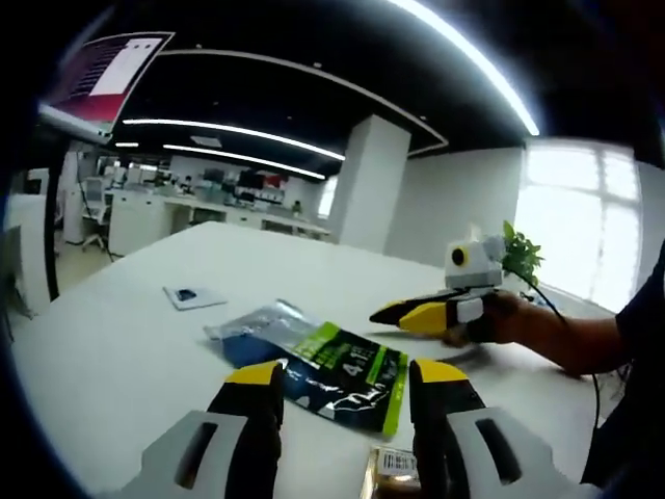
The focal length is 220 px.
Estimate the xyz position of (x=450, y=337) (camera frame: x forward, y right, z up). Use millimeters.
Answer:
(252, 140, -98)

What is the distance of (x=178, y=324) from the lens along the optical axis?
14.8 centimetres

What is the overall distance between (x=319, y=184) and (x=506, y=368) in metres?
5.495

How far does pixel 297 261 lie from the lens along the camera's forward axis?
518 millimetres

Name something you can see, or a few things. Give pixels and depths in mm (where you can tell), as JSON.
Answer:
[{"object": "white table", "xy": [125, 343]}, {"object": "gold foil sachet", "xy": [390, 473]}, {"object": "flat black-and-green foil sachet", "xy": [338, 369], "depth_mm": 159}, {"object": "clear-and-blue plastic sachet", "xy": [249, 327]}, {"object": "dark square", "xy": [188, 295], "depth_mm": 200}]

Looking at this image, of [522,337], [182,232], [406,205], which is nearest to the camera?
[522,337]

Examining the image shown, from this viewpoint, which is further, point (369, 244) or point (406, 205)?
point (406, 205)

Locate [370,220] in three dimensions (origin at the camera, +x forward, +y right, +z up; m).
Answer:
(2.989, 0.379, 0.569)

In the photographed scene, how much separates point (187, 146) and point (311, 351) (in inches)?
250.96

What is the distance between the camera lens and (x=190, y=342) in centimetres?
13.5

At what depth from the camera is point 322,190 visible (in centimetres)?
522.3

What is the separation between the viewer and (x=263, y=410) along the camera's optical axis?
0.215 ft

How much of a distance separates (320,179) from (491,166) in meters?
3.962

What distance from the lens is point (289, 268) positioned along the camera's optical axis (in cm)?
43.9

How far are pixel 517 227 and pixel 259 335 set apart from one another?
287.5 cm

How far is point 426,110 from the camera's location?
2314 mm

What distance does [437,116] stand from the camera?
2.361 meters
